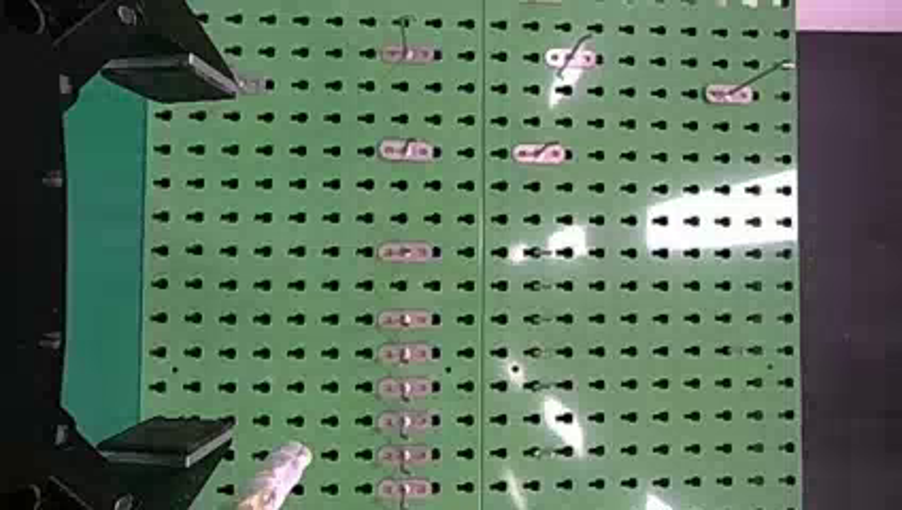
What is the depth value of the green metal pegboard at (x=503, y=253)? 71.8 cm
